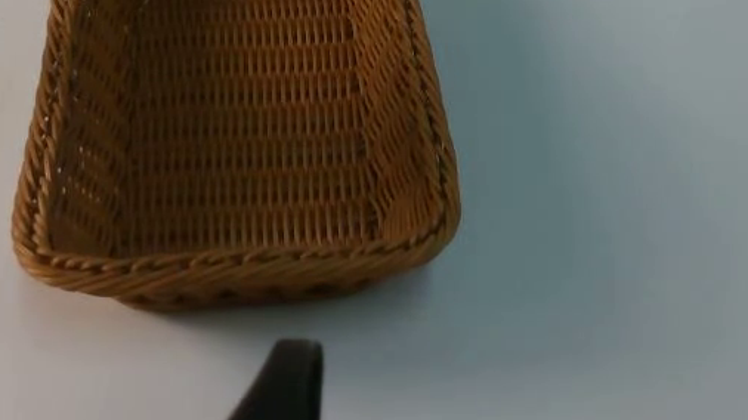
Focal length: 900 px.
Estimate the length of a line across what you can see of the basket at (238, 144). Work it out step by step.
Actual size ≈ 19.3 cm
Edge pixels: (35, 96), (437, 86)
Apparent size = √((437 − 35)² + (96 − 86)²) = 402 px
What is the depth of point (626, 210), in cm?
48.1
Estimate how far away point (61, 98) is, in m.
0.430
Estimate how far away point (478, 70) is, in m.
0.551
